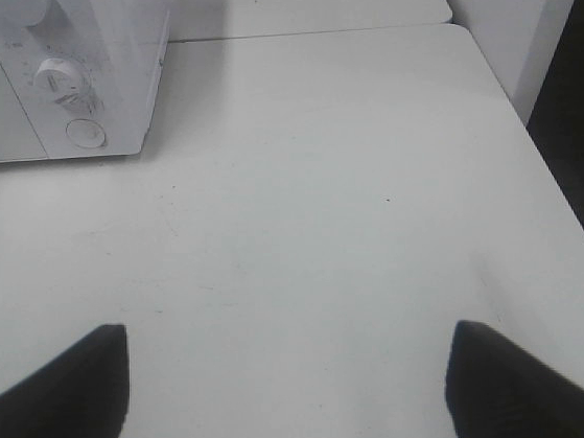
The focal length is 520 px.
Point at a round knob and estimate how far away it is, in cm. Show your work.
Location: (60, 76)
Edge pixels: (61, 59), (61, 97)
Size in the image = 97 - 59 = 38 px
Real size: about 3.2 cm
Distance = focal length * real size / size in the image = 520 * 3.2 / 38 = 43.8 cm
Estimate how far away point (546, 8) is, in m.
0.514
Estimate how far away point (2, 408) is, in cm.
8.1
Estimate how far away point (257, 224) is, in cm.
48.0
